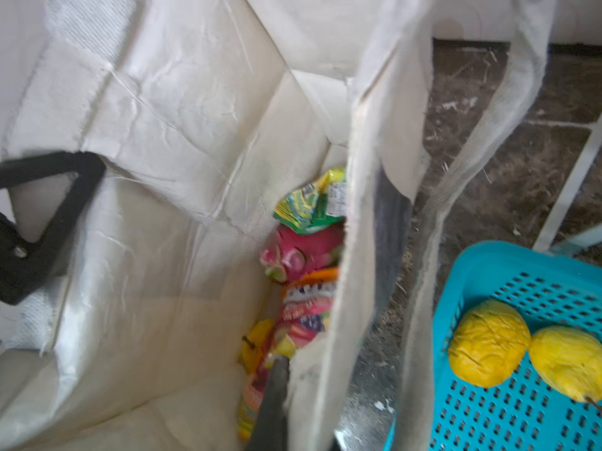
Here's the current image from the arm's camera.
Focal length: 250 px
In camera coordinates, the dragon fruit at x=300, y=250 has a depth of 285 millimeters.
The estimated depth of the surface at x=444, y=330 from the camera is 221 millimeters.
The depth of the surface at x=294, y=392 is 72 millimeters.
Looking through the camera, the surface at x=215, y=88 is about 185 millimeters away.
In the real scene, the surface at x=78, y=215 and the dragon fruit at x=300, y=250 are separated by 194 millimeters, point to point.
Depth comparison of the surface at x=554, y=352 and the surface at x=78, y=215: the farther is the surface at x=554, y=352.
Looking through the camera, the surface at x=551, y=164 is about 318 millimeters away.
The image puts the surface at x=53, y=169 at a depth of 140 millimeters.
